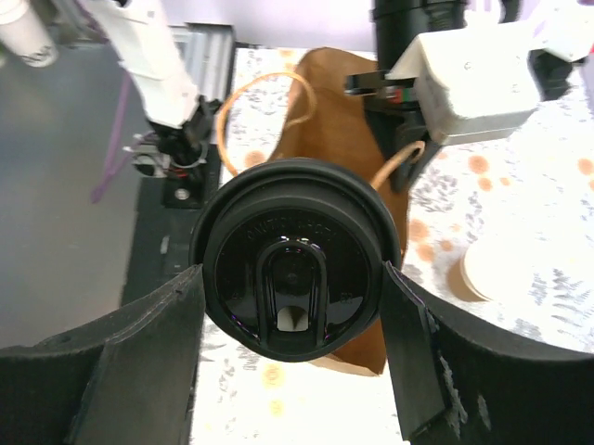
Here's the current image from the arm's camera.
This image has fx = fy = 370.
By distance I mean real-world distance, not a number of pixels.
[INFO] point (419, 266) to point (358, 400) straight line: 226 millimeters
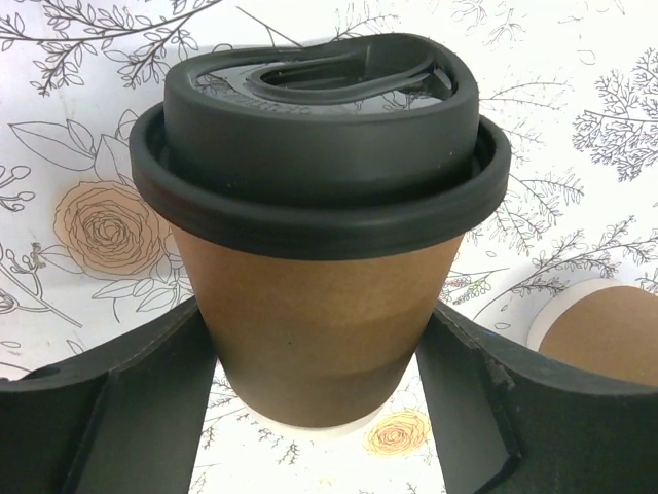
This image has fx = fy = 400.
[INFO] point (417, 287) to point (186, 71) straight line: 91 millimeters
